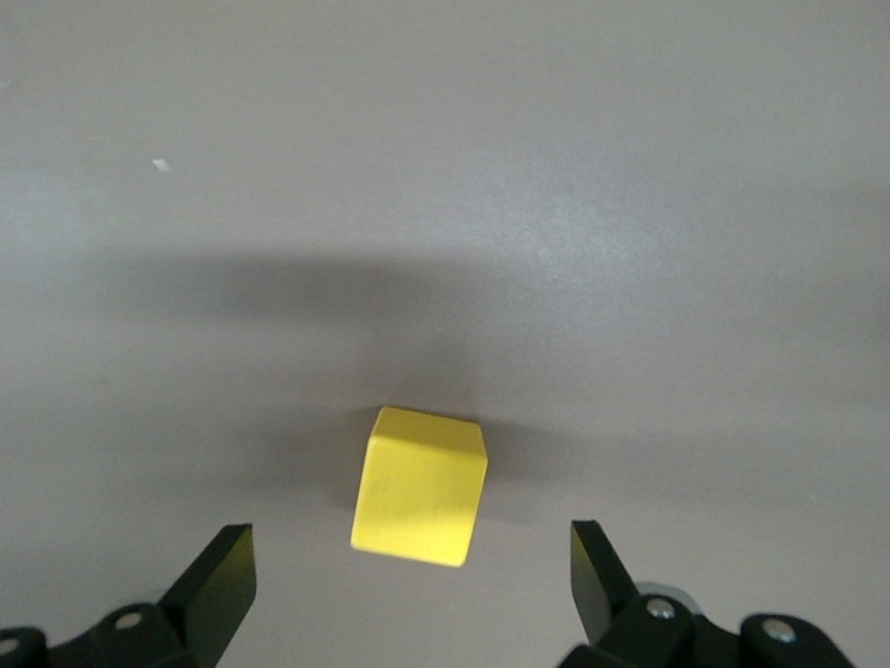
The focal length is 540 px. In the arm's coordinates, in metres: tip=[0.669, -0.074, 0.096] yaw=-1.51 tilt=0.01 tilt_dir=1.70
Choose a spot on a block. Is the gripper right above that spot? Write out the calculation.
Block: pixel (419, 486)
Where the gripper would land: (422, 465)
Gap right in the image ≈ -0.002 m
Gap up in the image ≈ -0.009 m
Image right, in the arm's axes = (cos(yaw), sin(yaw)) = (cos(-1.51), sin(-1.51)) = (0.061, -0.998)
Image up, in the arm's axes = (-sin(yaw), cos(yaw)) = (0.998, 0.061)
Move = gap right × image right + gap up × image up = -0.002 × (0.061, -0.998) + (-0.009) × (0.998, 0.061) = (-0.009, 0.001) m
Target = tip + move = (0.669, -0.074) + (-0.009, 0.001) = (0.660, -0.073) m
Distance to move = √((-0.009)² + 0.001²) = 0.009 m
Lined up (within 0.02 m)? 0.009 < 0.02, so yes
